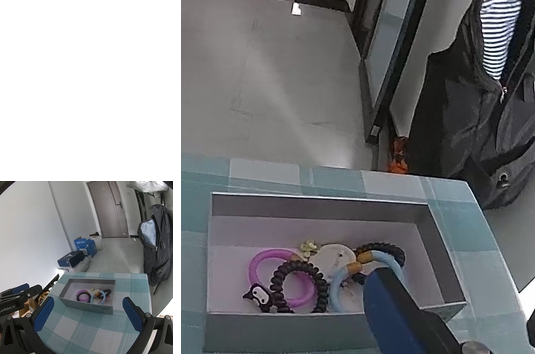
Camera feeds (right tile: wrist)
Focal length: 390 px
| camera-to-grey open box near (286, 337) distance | 23.4cm |
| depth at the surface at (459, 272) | 37.2cm |
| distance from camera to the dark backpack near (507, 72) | 52.8cm |
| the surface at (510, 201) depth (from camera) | 64.6cm |
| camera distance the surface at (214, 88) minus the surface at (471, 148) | 67.3cm |
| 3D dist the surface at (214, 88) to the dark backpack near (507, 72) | 103.7cm |
